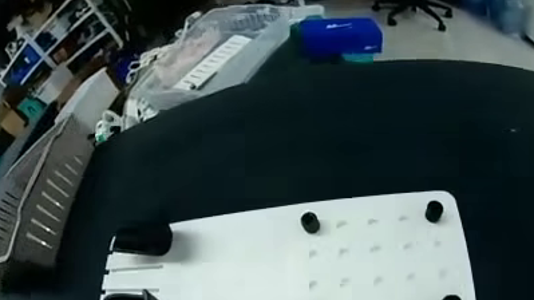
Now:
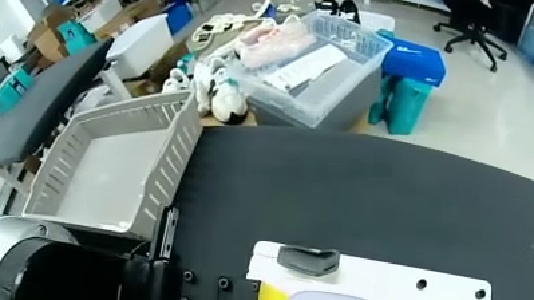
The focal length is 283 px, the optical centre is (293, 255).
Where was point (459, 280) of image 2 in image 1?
[385, 200]
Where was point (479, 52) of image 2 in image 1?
[425, 17]
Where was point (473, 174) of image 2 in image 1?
[384, 72]
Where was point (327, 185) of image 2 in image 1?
[190, 149]
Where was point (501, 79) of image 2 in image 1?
[454, 37]
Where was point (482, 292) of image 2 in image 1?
[438, 206]
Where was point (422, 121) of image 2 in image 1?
hidden
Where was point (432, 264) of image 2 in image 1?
[336, 191]
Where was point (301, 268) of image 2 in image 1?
[137, 247]
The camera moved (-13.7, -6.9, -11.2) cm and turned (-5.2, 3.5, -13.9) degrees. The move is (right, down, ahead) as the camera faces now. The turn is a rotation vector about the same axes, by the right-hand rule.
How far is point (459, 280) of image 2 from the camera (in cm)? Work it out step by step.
Same point in image 1: (385, 200)
Lens distortion: too large to triangulate
Estimated depth: about 29.5 cm
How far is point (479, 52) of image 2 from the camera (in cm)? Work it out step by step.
Same point in image 1: (425, 17)
Lens distortion: too large to triangulate
Estimated depth: about 150.3 cm
